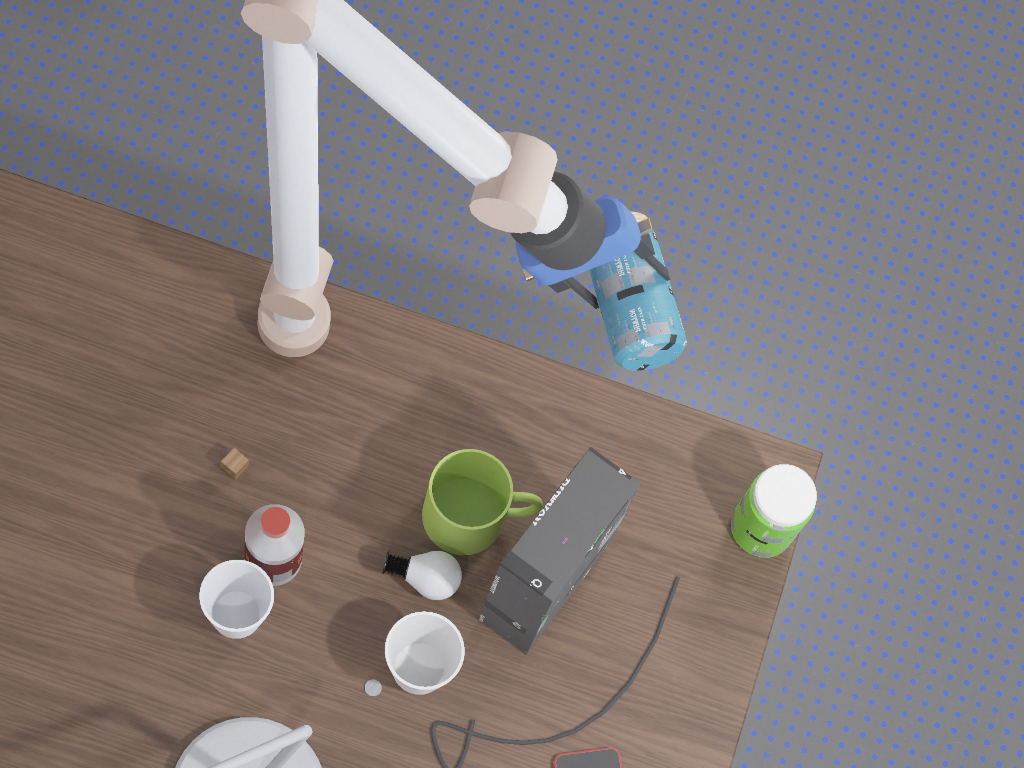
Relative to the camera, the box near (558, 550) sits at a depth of 2.40 meters.
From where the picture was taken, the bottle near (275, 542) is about 2.48 meters away.
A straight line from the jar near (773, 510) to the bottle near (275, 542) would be 0.52 meters long.
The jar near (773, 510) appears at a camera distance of 2.55 meters.
